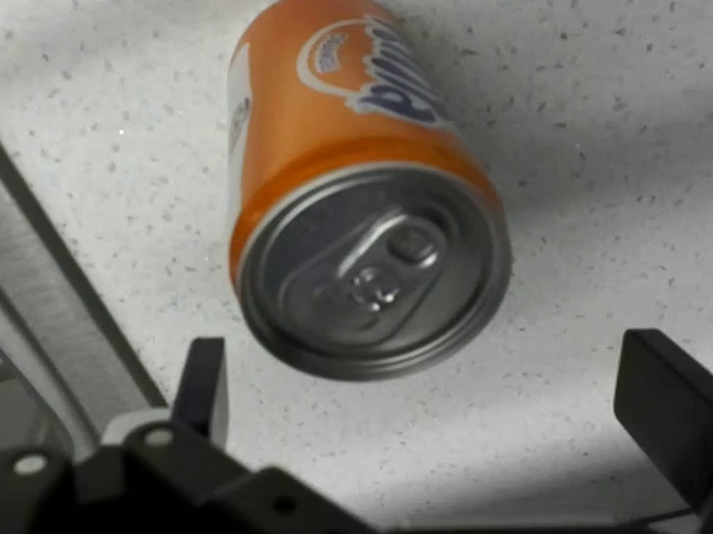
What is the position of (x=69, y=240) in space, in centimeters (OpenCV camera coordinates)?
(-10.0, -0.9, 24.6)

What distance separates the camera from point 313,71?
0.521 feet

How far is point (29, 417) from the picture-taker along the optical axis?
38.7cm

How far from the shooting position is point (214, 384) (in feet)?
0.436

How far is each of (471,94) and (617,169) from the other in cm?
6.3

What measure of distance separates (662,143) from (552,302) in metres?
0.072

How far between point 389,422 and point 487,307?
184 mm

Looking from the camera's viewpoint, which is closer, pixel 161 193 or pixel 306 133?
pixel 306 133

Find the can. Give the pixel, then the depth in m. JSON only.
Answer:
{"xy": [329, 120], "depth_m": 0.139}

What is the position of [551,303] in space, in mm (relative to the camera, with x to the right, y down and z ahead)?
(76, 14, 296)

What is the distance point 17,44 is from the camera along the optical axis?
0.672ft

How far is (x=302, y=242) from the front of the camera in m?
0.136

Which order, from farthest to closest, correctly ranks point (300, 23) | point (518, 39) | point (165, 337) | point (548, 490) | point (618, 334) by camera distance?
point (548, 490), point (618, 334), point (165, 337), point (518, 39), point (300, 23)

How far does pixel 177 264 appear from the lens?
0.849ft

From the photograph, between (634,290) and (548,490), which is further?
(548,490)

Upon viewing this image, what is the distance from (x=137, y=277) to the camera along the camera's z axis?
26.0 centimetres

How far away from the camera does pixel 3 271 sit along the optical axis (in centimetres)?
24.6

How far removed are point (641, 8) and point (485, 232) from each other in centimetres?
12.7
